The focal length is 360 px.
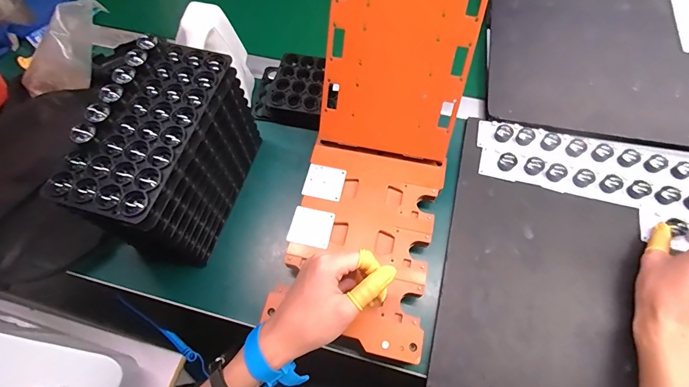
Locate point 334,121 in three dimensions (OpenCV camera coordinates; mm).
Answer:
(-12, -90, 446)

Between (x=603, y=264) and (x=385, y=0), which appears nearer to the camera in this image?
(x=385, y=0)

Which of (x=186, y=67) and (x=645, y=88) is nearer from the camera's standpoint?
(x=186, y=67)

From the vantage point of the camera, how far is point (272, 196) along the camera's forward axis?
47.3cm

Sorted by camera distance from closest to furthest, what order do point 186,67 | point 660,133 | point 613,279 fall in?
point 186,67
point 613,279
point 660,133

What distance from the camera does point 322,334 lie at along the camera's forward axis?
0.324m

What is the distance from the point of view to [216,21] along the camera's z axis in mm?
445

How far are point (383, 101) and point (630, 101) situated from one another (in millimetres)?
377

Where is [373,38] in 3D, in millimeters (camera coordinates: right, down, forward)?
(32, -173, 398)

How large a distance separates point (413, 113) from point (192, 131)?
243 mm

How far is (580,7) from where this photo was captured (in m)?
0.596

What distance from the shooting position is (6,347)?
1.423ft

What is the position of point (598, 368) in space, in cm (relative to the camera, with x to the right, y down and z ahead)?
(26.9, 18.6, 37.9)

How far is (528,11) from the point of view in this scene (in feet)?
1.938

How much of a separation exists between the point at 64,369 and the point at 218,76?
1.424 feet

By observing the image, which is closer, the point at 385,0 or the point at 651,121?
the point at 385,0

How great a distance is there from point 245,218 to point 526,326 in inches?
13.90

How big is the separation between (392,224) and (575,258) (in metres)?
0.223

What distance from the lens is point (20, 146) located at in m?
0.492

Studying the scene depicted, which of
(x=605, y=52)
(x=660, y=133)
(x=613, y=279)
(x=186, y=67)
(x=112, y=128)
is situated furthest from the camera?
(x=605, y=52)

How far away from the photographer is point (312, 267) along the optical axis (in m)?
0.340

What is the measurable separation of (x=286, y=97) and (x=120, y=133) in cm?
22.6

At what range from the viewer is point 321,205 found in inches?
17.05
